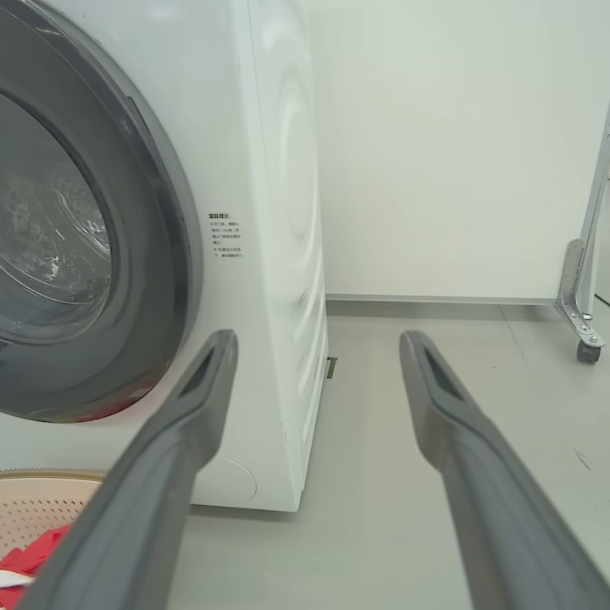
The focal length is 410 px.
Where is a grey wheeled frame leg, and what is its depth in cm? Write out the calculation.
Location: (579, 320)
Endpoints: (566, 253), (587, 362)
Apparent size = √((587 − 566)² + (362 − 253)²) = 111 px
Physical size ≈ 27.2 cm
Depth = focal length × physical size / apparent size = 410 × 27.2 / 111 = 100.5 cm
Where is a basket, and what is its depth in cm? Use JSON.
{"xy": [18, 502], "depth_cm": 59.2}
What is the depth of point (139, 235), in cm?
39.2
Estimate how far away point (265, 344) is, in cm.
48.2
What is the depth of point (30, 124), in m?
0.367
